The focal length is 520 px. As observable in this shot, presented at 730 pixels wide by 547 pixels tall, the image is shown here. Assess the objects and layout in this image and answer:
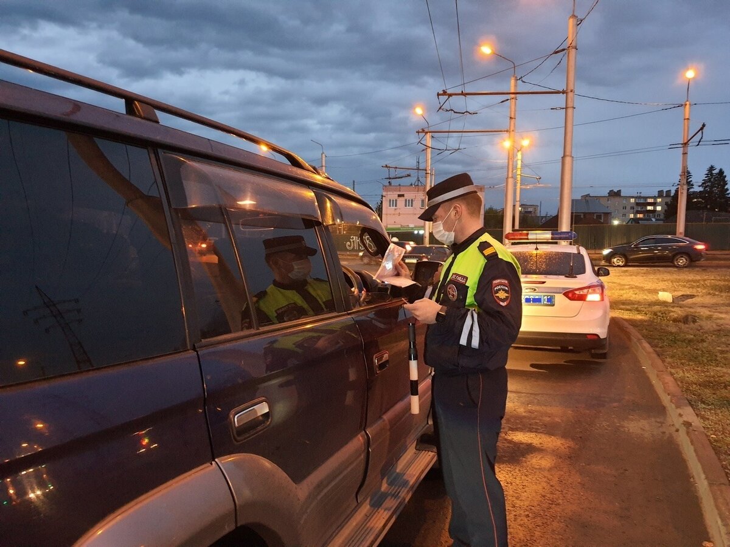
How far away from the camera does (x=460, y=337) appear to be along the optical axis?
2322 mm

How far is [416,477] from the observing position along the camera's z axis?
2.88 m

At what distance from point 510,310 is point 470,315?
0.61 ft

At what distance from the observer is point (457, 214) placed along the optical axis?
101 inches

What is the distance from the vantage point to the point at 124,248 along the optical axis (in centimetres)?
138

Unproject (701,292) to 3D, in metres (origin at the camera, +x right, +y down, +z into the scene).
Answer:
(9.13, 0.52, 14.01)

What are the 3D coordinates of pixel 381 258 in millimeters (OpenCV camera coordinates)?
(115, -103, 3549)

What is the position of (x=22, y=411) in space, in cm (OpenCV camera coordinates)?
(-68, 28, 103)

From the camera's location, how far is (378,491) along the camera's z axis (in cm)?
261

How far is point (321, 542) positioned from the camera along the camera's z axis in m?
1.96

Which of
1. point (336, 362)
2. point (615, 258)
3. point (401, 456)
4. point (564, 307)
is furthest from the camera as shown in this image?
point (615, 258)

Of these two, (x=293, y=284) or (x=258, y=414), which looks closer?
(x=258, y=414)

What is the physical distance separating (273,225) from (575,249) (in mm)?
6479

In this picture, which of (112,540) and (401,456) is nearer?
(112,540)

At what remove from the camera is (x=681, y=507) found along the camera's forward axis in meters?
3.43

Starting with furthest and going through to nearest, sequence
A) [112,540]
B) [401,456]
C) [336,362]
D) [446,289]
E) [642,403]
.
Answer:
[642,403], [401,456], [446,289], [336,362], [112,540]

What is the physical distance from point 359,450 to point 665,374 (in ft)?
16.8

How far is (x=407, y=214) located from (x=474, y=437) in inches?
2292

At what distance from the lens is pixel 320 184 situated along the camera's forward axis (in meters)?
2.48

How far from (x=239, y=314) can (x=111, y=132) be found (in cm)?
68

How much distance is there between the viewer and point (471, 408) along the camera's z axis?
95.6 inches

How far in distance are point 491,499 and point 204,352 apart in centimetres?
165

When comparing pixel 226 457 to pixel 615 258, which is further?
pixel 615 258
